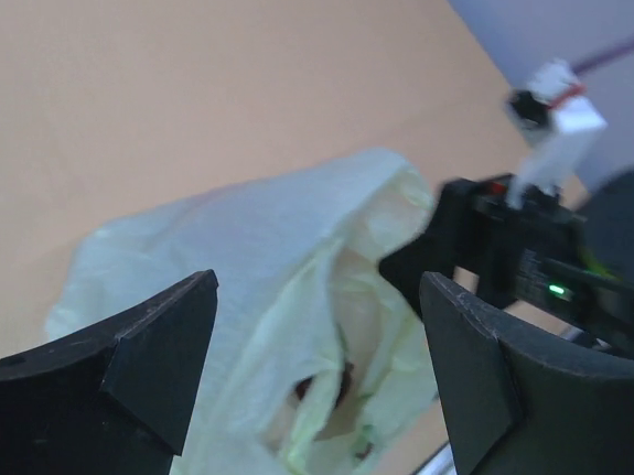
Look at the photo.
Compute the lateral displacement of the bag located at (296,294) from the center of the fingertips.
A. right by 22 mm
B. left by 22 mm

B. left by 22 mm

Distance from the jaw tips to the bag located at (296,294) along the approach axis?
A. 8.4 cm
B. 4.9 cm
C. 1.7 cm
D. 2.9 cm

A. 8.4 cm

